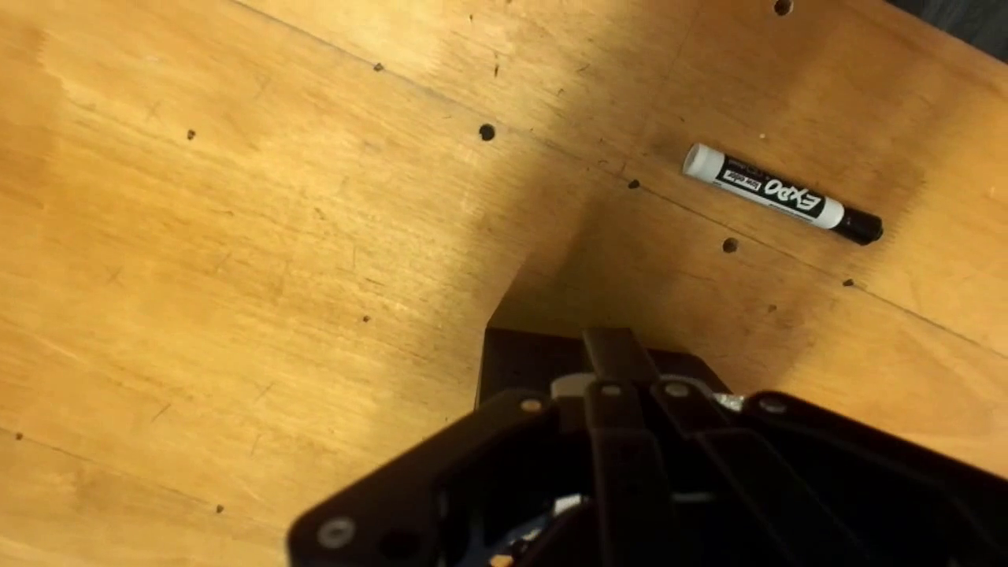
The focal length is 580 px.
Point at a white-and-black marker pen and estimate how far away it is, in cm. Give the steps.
Position in the image: (715, 168)
Endpoints: (687, 156), (881, 234)
Size in pixels = √((881 - 687)² + (234 - 156)²) = 209 px
Physical size ≈ 12.2 cm
Distance = focal length × physical size / size in pixels = 580 × 12.2 / 209 = 33.9 cm
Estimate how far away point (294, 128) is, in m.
0.328
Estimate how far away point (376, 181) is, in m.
0.336
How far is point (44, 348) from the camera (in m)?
0.360
